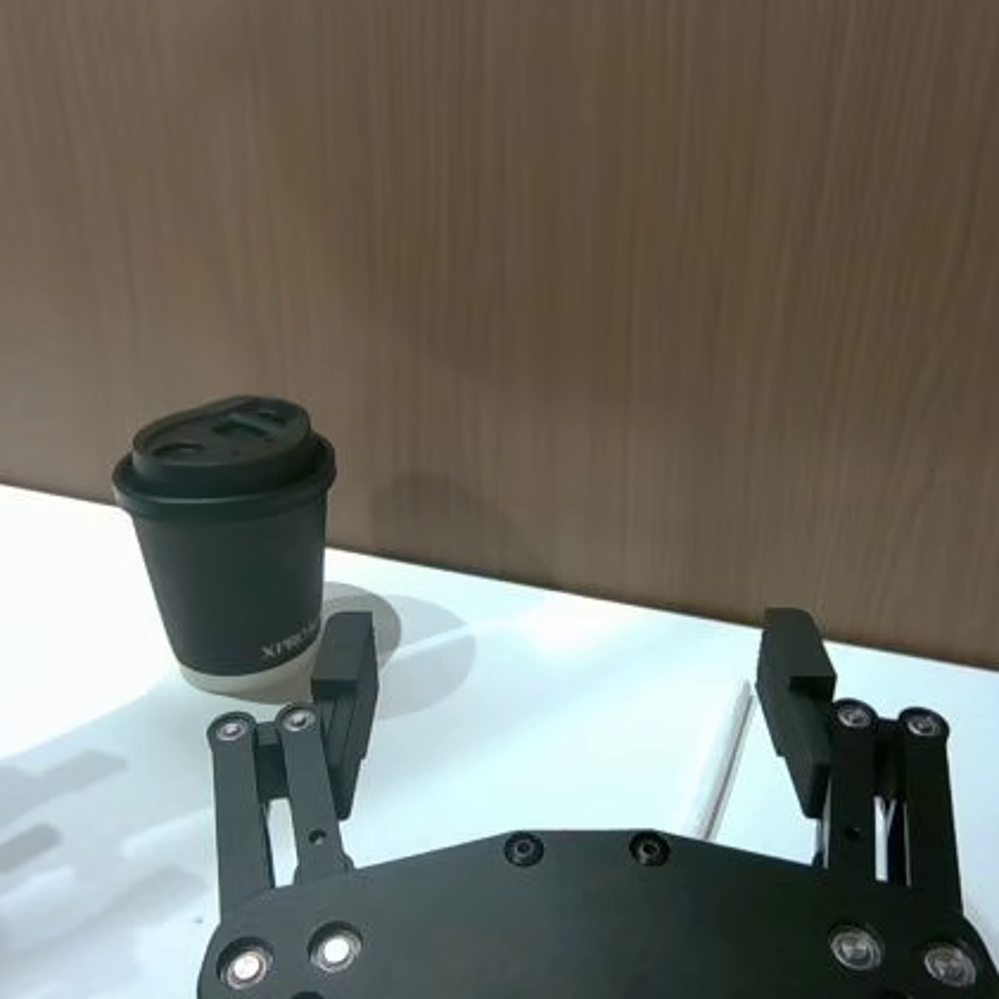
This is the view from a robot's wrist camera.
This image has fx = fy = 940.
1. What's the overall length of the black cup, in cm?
11.4 cm.
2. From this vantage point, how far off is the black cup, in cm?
35.0 cm.
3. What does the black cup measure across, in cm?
7.2 cm.
